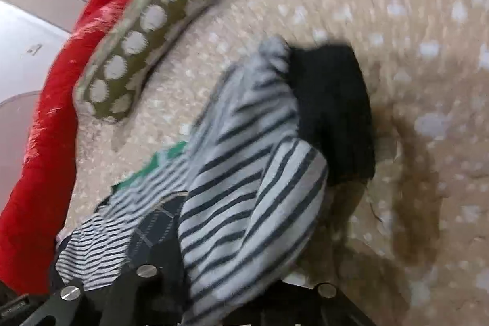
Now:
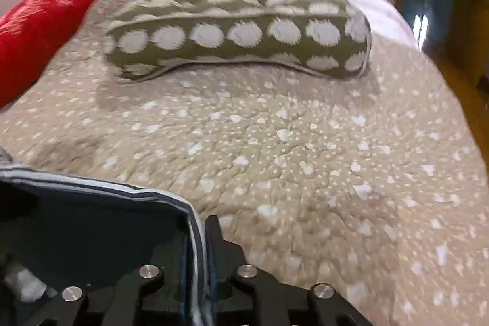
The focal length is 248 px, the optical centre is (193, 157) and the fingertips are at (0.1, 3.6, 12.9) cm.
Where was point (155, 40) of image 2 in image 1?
[109, 77]
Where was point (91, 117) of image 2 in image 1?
[113, 162]
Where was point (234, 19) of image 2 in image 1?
[138, 17]
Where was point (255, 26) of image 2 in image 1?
[153, 6]
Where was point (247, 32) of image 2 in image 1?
[152, 15]
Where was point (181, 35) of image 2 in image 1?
[120, 59]
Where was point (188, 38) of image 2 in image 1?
[126, 56]
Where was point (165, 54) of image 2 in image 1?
[124, 79]
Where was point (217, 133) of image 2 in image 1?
[181, 93]
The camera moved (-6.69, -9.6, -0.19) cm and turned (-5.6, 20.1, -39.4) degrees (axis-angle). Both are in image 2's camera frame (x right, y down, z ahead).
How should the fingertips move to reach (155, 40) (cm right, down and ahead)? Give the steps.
Match in image 1: (109, 77)
Lens distortion: significant, but it mostly cancels in the depth
Corrected for the turn = (109, 77) rotated by (5.6, -20.1, 39.4) degrees = (97, -40)
Shift in y = -40 - 40 = -80 px
Pixels from centre = -40 - 157 = -197 px
Depth = (focal length * move down - pixels from centre * move ahead) / shift = (248 * (-9.6) - (-197) * (-0.19)) / (-80) = (-2380.8 - 37.43) / (-80) = -2418.23 / (-80) = 30.2 cm
Right of the camera ≈ -5.1 cm
Down from the camera ≈ -15.6 cm
From the fingertips = (right, down, depth) - fingertips = (-5.1, -15.6, 30.2) - (0.1, 3.6, 12.9) = (-5.2, -19.2, 17.3) cm
If I closed now, would that point be between the fingertips? no
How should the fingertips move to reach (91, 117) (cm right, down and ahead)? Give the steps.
Match in image 1: (113, 162)
Lens distortion: small
Corrected for the turn = (113, 162) rotated by (5.6, -20.1, 39.4) degrees = (34, 42)
Shift in y = 42 - 117 = -75 px
Pixels from centre = 42 - 157 = -115 px
Depth = (focal length * move down - pixels from centre * move ahead) / shift = (248 * (-9.6) - (-115) * (-0.19)) / (-75) = (-2380.8 - 21.85) / (-75) = -2402.65 / (-75) = 32.0 cm
Right of the camera ≈ -14.1 cm
Down from the camera ≈ -5.6 cm
From the fingertips = (right, down, depth) - fingertips = (-14.1, -5.6, 32.0) - (0.1, 3.6, 12.9) = (-14.2, -9.2, 19.1) cm
If I closed now, would that point be between the fingertips? no
